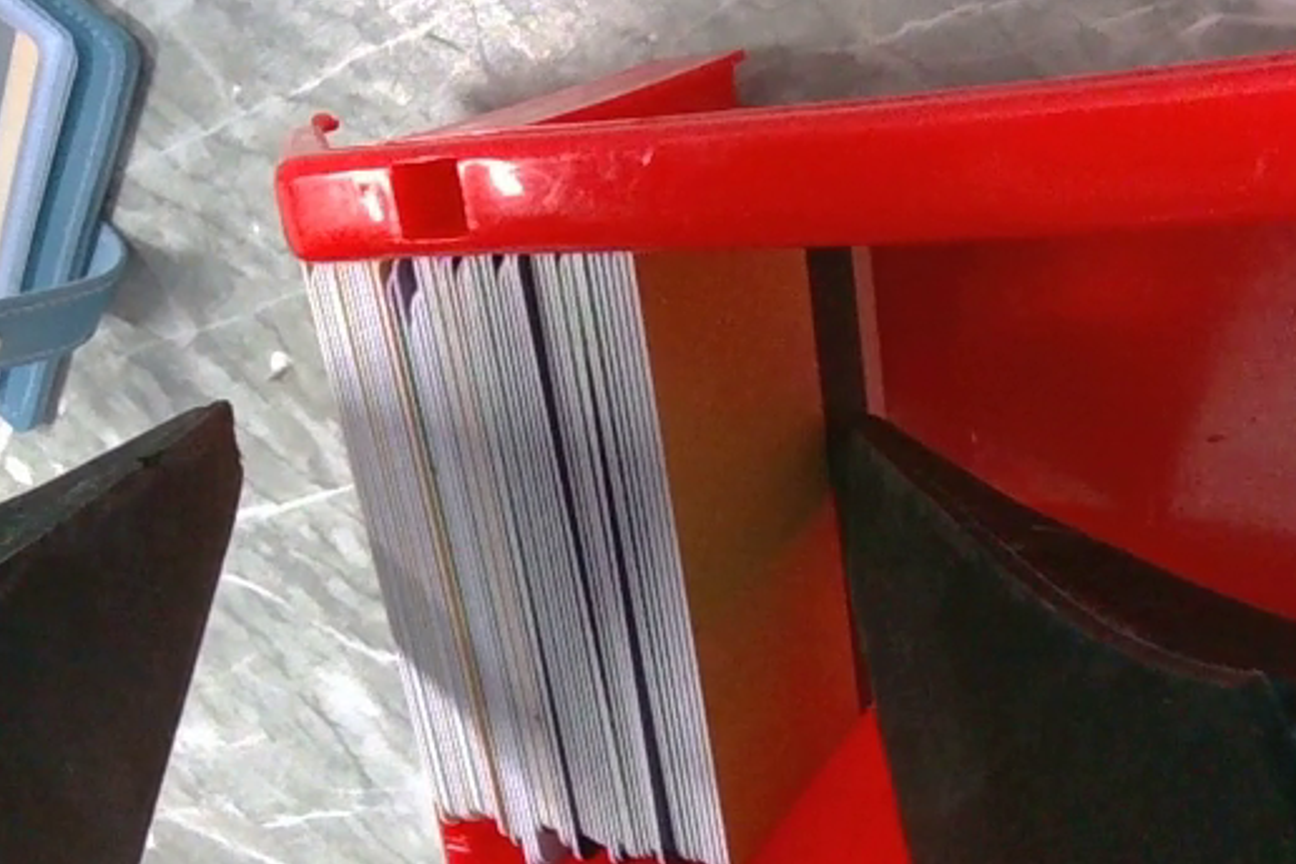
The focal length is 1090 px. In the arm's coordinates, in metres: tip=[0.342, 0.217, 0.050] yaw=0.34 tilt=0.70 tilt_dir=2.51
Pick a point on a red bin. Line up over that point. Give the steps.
Red bin: at (990, 154)
Going straight down, the gripper lands at: (527, 438)
Gap right in the picture: about 0.058 m
Gap up in the picture: about 0.050 m
Picture right, in the arm's axes = (cos(yaw), sin(yaw)) = (cos(0.34), sin(0.34)) = (0.943, 0.333)
Picture up, in the arm's axes = (-sin(yaw), cos(yaw)) = (-0.333, 0.943)
Move = gap right * picture right + gap up * picture up = 0.058 * (0.943, 0.333) + 0.050 * (-0.333, 0.943) = (0.038, 0.066) m
New position = tip + move = (0.342, 0.217) + (0.038, 0.066) = (0.380, 0.283) m
Distance to move = sqrt(0.038^2 + 0.066^2) = 0.076 m
Lined up to begin with (within 0.02 m)? 0.076 >= 0.02, so no
